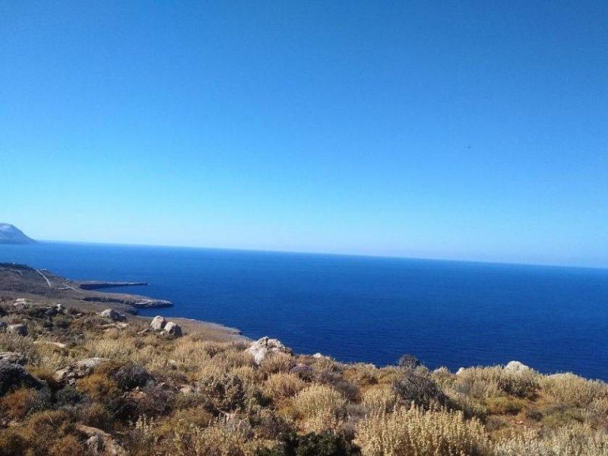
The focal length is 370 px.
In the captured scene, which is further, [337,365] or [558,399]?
[337,365]

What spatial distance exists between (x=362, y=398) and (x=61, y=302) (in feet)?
202

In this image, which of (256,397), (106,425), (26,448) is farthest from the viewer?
(256,397)

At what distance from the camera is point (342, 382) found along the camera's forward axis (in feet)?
33.5

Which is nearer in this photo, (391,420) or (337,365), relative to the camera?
(391,420)

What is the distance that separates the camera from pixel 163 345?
16.9m

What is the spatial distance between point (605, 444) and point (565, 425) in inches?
60.2

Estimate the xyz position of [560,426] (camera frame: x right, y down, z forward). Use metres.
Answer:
(5.19, 4.02, 7.58)

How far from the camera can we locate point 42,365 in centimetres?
831

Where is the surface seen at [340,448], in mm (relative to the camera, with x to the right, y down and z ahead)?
(478, 2855, 4859)

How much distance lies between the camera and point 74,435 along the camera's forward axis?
5.32 meters

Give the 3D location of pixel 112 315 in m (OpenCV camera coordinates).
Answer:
(-14.20, 6.50, 27.72)

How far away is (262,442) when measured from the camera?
5410 millimetres

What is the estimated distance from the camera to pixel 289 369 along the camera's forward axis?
37.1 ft

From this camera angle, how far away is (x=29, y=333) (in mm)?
15617

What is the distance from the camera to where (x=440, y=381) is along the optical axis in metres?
11.6

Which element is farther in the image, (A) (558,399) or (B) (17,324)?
(B) (17,324)

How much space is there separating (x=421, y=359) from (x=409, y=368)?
4126 cm

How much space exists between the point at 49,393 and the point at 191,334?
15362 millimetres

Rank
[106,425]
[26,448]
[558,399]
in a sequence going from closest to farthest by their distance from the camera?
1. [26,448]
2. [106,425]
3. [558,399]

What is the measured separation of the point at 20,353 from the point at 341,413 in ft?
25.2

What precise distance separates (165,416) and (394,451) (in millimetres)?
3959

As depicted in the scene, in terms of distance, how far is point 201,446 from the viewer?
5145 mm
